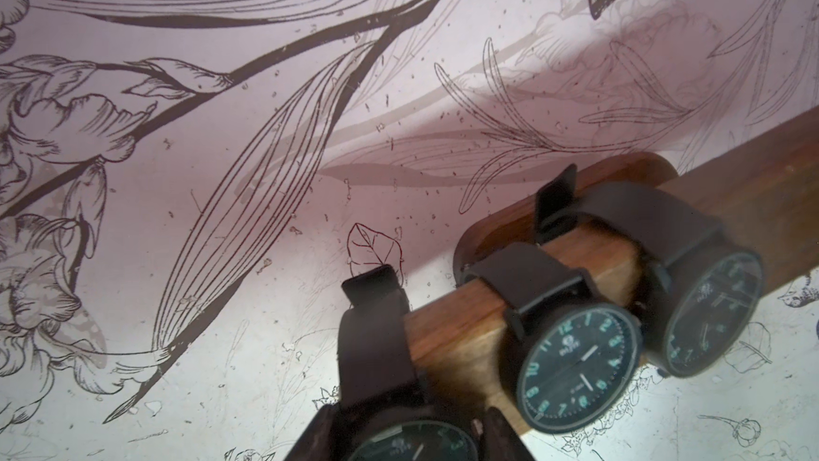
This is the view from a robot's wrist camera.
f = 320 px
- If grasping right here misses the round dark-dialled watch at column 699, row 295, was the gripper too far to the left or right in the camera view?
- Left
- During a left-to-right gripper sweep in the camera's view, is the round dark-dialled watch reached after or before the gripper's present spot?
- After
